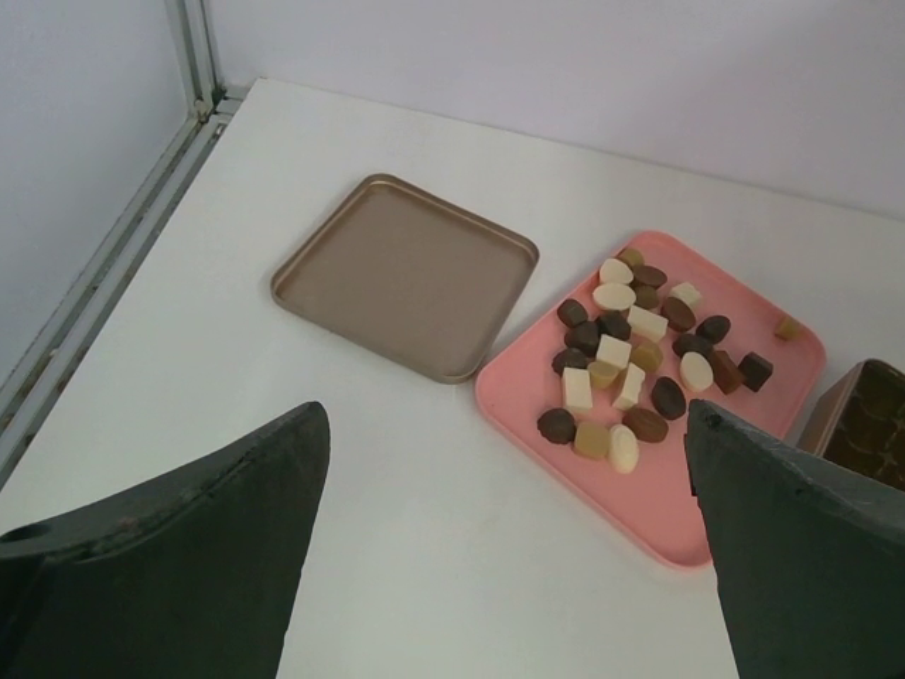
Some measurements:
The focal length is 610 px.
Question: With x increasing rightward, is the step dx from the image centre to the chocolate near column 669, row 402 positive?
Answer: Yes.

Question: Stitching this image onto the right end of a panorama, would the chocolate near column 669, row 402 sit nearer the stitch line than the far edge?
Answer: No.

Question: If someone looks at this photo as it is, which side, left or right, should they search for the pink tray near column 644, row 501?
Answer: Right.

